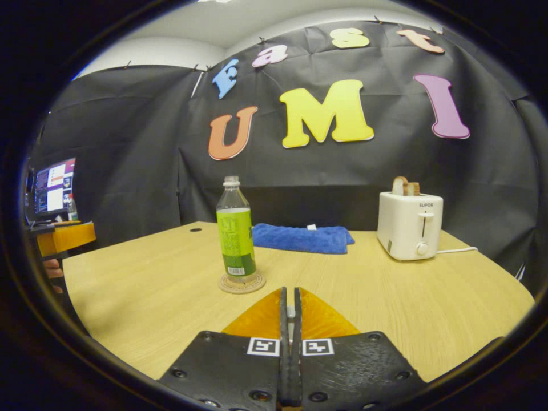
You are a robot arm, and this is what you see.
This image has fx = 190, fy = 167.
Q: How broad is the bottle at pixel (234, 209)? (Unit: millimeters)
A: ~56 millimeters
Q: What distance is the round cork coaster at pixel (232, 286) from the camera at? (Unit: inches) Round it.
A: ~12 inches
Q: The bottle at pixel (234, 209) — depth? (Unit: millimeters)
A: ~288 millimeters
